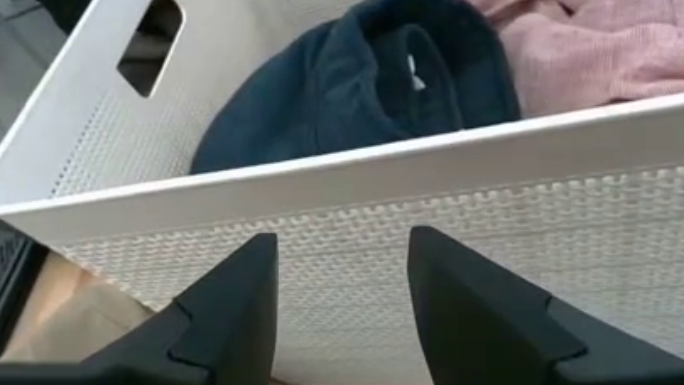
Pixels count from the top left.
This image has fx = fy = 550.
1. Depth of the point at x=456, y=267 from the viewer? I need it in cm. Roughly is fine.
about 9 cm
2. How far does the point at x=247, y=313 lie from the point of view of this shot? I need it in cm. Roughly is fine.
about 7 cm
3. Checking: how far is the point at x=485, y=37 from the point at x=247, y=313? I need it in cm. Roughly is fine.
about 22 cm
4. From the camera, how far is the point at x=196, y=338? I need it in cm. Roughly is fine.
about 6 cm
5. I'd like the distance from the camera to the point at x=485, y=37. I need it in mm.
about 258 mm
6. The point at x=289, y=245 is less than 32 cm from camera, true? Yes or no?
yes
